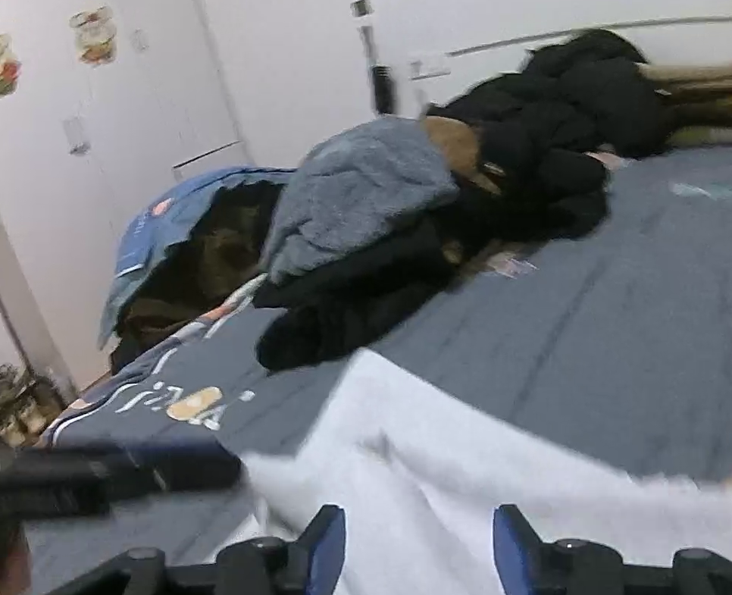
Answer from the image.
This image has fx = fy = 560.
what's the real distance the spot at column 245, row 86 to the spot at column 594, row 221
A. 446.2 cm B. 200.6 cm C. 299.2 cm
B
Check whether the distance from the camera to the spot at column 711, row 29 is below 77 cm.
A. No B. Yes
A
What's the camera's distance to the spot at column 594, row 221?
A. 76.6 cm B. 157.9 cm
A
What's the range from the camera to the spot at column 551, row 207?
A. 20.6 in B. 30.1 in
B
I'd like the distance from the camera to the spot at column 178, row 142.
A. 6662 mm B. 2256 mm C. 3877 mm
B
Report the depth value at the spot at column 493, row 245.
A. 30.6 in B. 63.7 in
A
